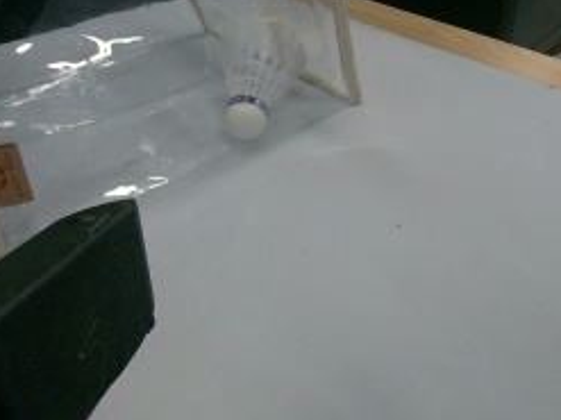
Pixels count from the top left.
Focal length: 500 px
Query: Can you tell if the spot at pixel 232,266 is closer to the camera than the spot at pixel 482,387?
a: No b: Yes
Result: a: No
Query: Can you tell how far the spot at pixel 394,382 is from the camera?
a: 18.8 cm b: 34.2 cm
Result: a: 18.8 cm
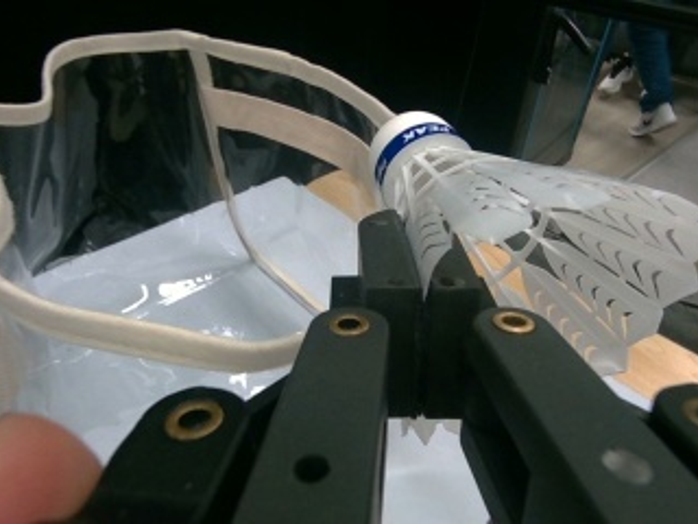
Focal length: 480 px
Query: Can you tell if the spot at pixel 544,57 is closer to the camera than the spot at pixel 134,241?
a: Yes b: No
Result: b: No
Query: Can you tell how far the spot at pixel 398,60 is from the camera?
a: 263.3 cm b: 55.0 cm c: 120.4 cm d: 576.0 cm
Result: c: 120.4 cm
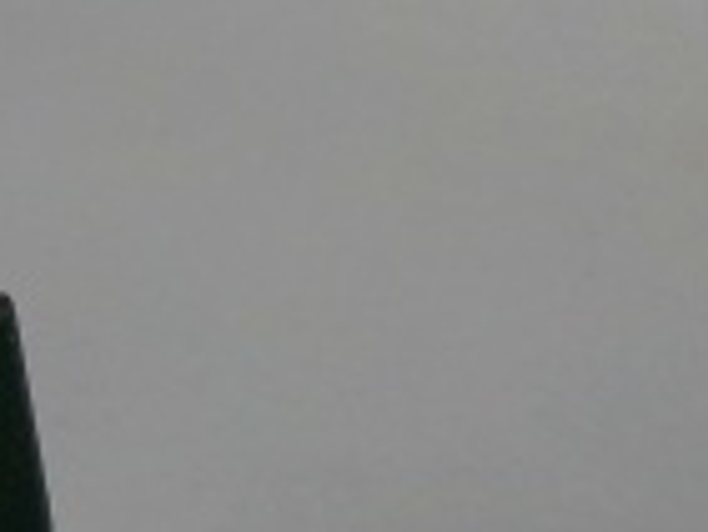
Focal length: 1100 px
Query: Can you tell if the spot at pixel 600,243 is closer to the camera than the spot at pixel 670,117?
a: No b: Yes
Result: b: Yes
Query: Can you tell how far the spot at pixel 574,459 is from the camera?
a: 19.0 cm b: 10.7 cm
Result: a: 19.0 cm
